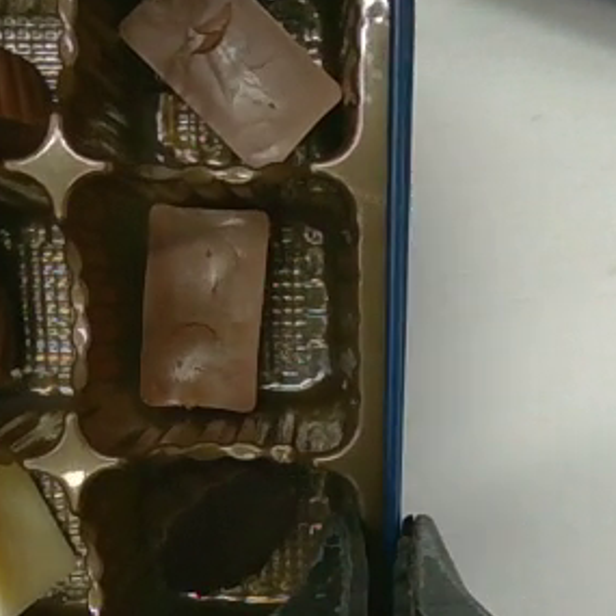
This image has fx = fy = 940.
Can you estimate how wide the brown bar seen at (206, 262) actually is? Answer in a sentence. Measured across, the brown bar seen at (206, 262) comes to 2.2 centimeters.
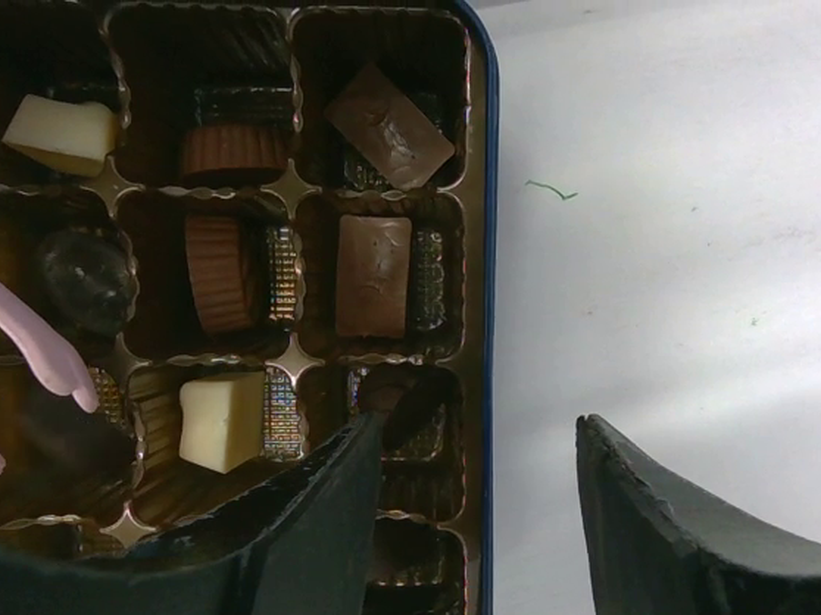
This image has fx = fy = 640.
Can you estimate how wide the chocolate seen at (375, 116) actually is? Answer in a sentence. Measured across, the chocolate seen at (375, 116) comes to 2.0 centimeters.
